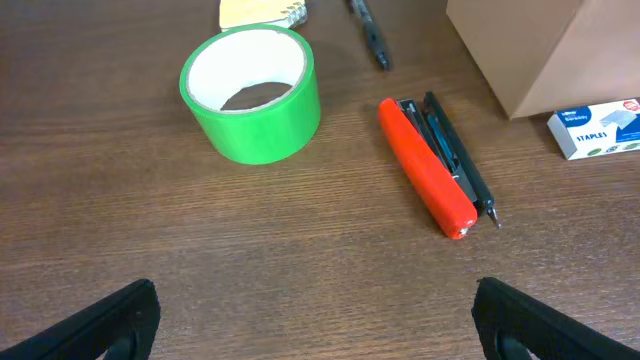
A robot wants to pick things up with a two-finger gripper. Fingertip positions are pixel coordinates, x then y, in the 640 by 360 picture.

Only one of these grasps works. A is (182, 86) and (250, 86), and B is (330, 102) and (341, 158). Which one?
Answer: A

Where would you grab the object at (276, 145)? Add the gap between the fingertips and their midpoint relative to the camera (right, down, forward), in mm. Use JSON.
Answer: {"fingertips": [[183, 123], [230, 107]], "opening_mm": 34, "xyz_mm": [-81, -47, 229]}

